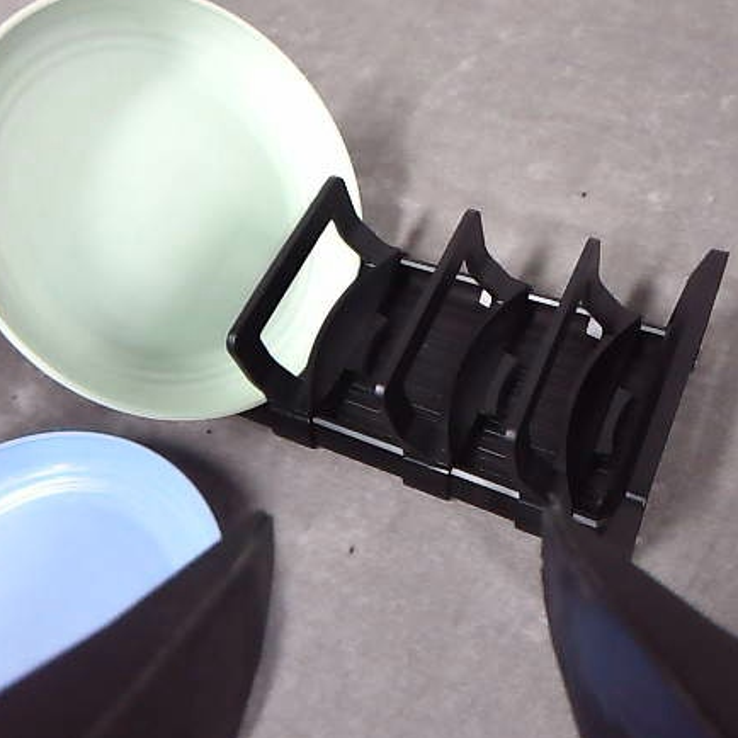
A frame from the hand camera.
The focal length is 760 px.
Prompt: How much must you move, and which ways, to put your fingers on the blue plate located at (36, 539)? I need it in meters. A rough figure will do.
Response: 0.18 left, 0.15 down, 0.21 forward

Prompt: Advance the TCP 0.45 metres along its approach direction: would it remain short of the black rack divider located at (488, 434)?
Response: No.

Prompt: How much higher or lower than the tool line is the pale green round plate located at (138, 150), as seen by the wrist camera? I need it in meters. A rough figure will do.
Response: 0.03 up

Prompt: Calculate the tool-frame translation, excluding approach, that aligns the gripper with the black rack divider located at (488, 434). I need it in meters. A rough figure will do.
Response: 0.04 right, 0.09 down

